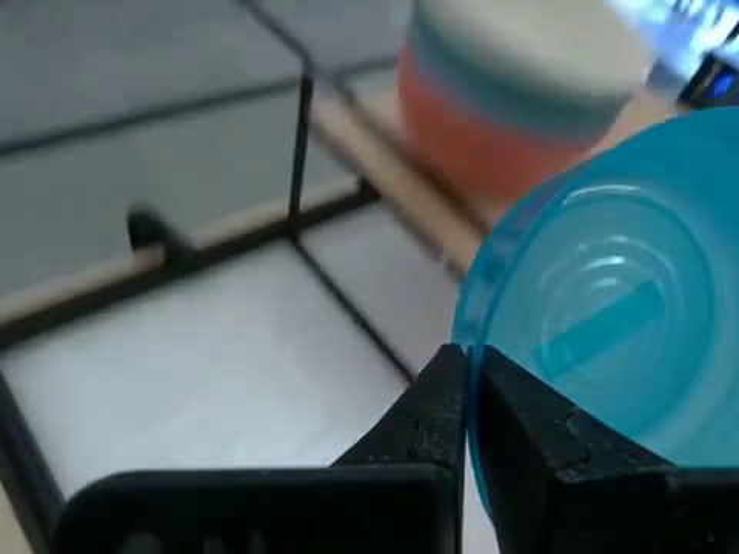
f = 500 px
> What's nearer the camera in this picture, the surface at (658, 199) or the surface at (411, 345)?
the surface at (658, 199)
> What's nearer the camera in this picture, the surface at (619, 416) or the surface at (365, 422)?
the surface at (619, 416)
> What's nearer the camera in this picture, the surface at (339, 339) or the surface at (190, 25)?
the surface at (339, 339)
